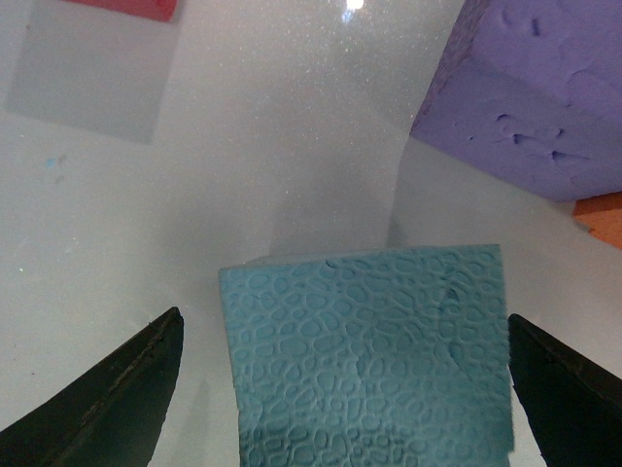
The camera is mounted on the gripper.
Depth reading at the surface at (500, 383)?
79 mm

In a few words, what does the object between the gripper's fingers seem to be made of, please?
Textured foam

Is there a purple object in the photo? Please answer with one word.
Yes

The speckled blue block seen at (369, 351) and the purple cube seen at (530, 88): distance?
63 mm

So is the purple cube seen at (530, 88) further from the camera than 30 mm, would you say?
yes

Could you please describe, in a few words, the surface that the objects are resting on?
A smooth, pale grey surface

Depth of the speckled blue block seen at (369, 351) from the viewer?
80 mm

